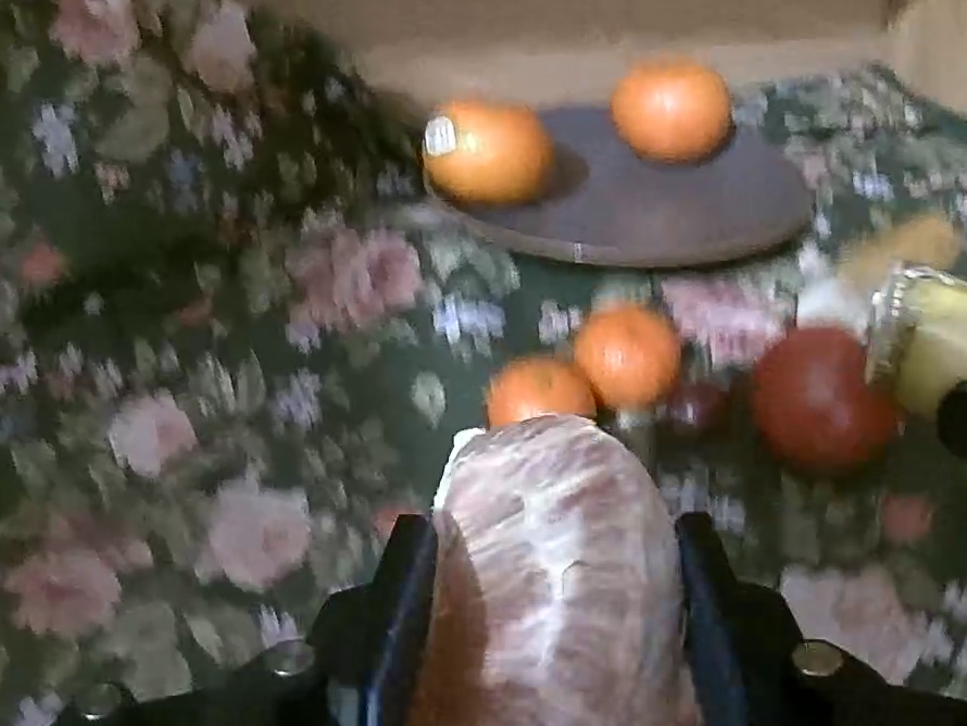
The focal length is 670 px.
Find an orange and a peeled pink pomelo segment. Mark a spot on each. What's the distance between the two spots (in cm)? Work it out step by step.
Orange: pixel (624, 350), depth ≈ 21.8 cm
Peeled pink pomelo segment: pixel (540, 723), depth ≈ 8.7 cm
Gap in the image plane ≈ 6.1 cm
Depth gap = 21.8 − 8.7 = 13.1 cm
Total distance = √(gap in the image plane² + depth gap²) = √(6.1² + 13.1²) = 14.5 cm
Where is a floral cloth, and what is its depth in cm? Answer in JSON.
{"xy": [172, 423], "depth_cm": 22.0}
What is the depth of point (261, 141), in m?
0.28
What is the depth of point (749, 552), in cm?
18.6
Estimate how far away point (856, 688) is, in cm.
6.9
